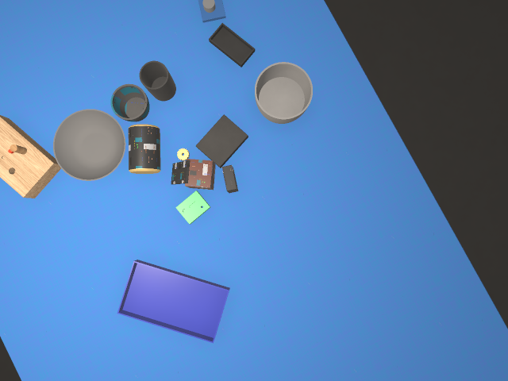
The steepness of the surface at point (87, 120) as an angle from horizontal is 46 deg.
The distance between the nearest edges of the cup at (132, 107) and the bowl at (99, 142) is 1.1cm.
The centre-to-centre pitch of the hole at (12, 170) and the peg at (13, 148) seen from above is 5.4cm.
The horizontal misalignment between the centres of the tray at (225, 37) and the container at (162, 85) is 20.4cm.
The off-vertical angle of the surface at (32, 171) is 90 deg.
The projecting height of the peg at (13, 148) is 4.0cm.
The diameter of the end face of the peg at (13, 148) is 1.7cm.
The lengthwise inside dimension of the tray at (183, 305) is 23.3cm.
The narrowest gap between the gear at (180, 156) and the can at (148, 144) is 4.0cm.
